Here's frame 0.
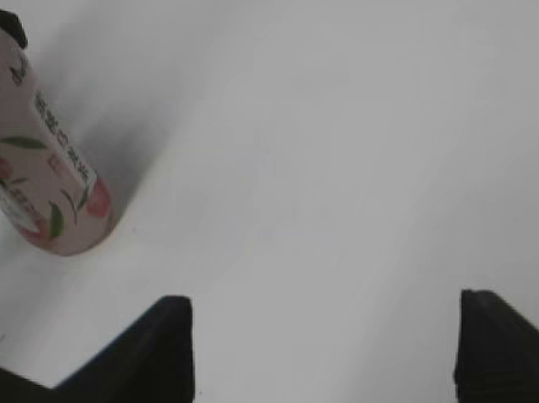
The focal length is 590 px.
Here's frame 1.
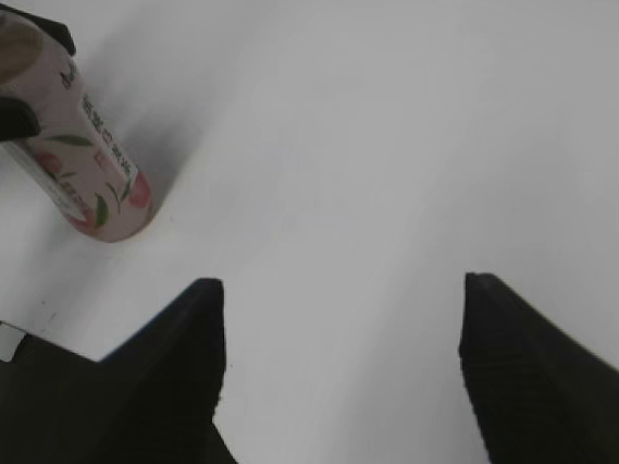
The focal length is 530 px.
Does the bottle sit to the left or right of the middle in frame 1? left
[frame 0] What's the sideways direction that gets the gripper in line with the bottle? left
